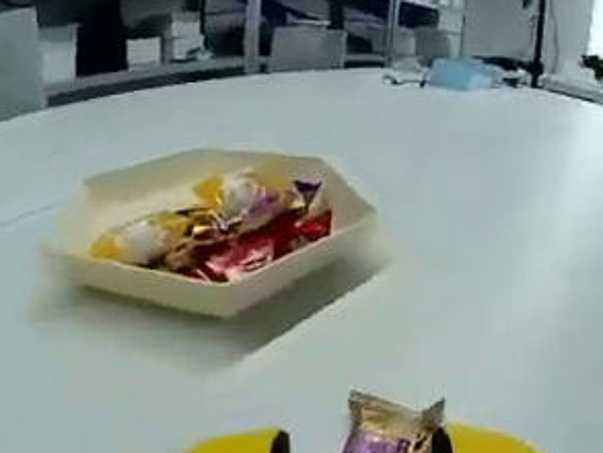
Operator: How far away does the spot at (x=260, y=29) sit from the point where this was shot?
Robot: about 2.91 m
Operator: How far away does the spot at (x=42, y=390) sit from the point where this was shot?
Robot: about 0.17 m
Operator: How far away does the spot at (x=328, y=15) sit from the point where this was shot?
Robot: about 3.40 m
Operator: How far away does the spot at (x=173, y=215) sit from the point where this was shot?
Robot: about 0.24 m
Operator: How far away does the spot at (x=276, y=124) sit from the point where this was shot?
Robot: about 0.62 m
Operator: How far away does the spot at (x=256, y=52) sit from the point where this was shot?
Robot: about 2.35 m
